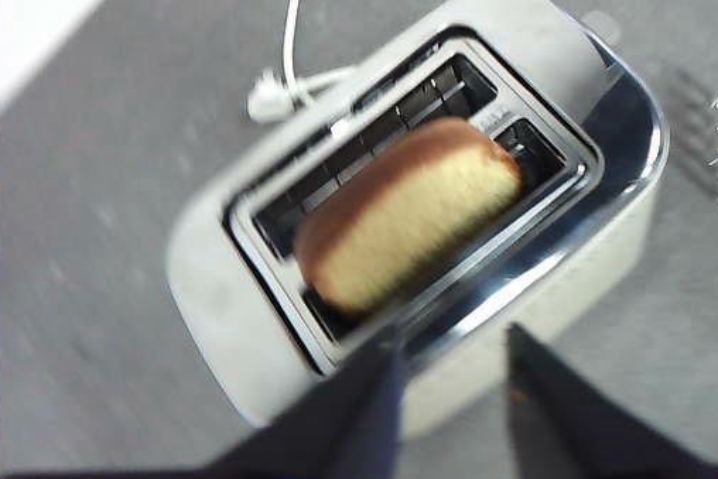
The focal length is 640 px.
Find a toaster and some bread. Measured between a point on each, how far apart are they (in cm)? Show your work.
Toaster: pixel (496, 58), depth ≈ 32.5 cm
Bread: pixel (447, 178), depth ≈ 28.9 cm
Difference in the image plane ≈ 6.8 cm
Depth difference = 32.5 - 28.9 = 3.6 cm
Total distance = √(difference in the image plane² + depth difference²) = √(6.8² + 3.6²) = 7.7 cm
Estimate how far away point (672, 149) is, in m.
0.478
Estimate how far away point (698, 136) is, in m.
0.476
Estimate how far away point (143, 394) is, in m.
0.516
